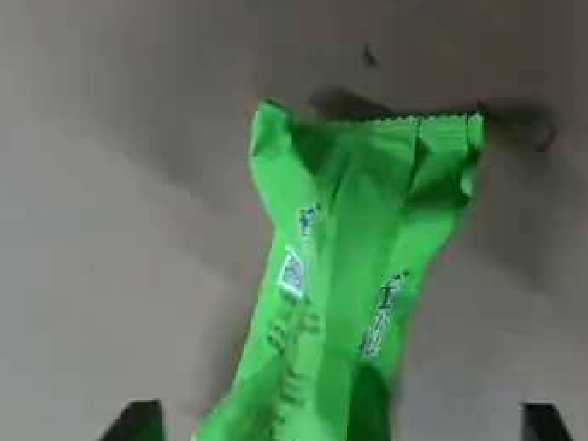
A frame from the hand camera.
(1) Sideways adjustment for the green chips bag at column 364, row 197? Measure in centimeters. Just the number. Count right as positive.
Solution: +0.4
(2) What forward distance along the tool axis separates the fingertips from the green chips bag? Measure in centimeters. Just the number.
Solution: 1.0
